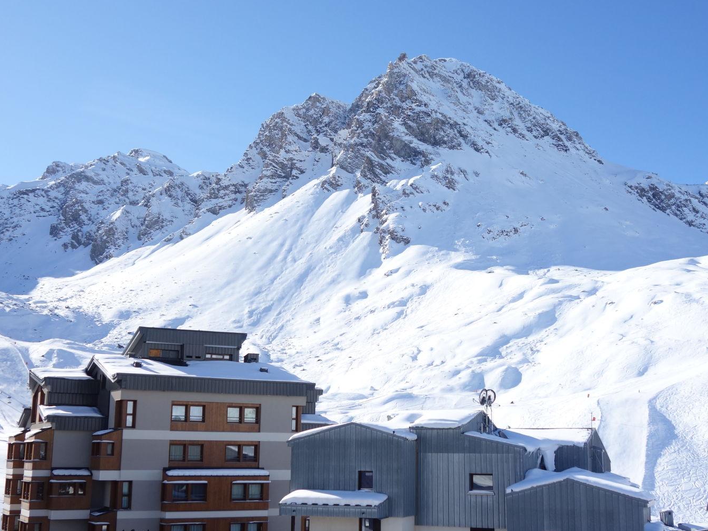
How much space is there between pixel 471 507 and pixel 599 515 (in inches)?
202

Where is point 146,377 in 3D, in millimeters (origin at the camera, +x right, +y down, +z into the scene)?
(-10845, 5851, 45133)

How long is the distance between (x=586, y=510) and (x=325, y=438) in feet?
35.0

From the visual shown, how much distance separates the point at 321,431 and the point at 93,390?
19.6 m

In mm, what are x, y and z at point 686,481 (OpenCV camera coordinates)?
(26398, 17246, 68871)

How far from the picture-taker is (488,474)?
33.8 metres

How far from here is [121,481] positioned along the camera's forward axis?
4429 cm

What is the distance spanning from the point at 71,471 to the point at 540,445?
80.4ft

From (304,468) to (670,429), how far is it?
5122 cm

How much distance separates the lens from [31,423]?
2048 inches

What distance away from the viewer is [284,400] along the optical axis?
48.5 metres

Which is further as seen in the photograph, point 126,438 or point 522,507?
point 126,438

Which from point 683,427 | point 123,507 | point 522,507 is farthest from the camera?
point 683,427

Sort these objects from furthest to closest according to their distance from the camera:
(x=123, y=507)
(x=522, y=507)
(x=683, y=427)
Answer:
1. (x=683, y=427)
2. (x=123, y=507)
3. (x=522, y=507)

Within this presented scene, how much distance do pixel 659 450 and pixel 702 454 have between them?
344cm

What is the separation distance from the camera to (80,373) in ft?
166

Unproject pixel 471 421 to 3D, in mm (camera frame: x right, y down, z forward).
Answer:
(4754, 6341, 35040)

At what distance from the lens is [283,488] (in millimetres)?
48042

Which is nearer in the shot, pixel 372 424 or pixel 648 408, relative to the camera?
pixel 372 424

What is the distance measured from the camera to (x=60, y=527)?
1776 inches

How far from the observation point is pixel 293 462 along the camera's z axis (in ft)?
117

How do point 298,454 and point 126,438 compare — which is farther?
point 126,438

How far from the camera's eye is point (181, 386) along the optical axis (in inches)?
1807
